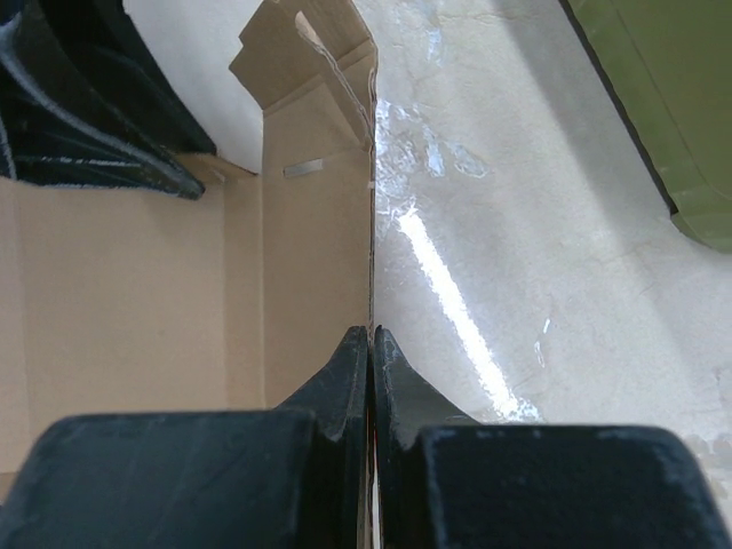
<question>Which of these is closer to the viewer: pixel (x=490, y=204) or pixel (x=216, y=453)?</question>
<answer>pixel (x=216, y=453)</answer>
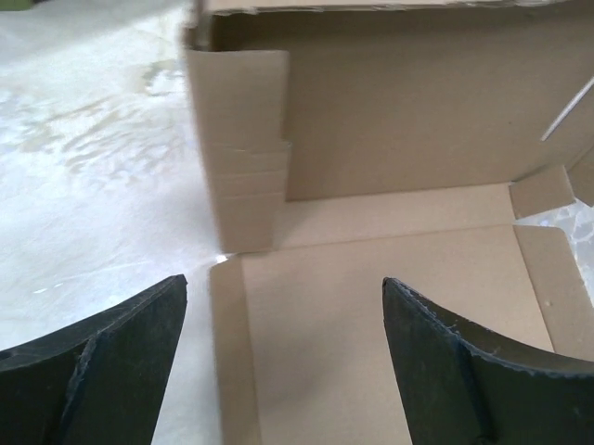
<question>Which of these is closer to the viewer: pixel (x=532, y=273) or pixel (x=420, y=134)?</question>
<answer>pixel (x=420, y=134)</answer>
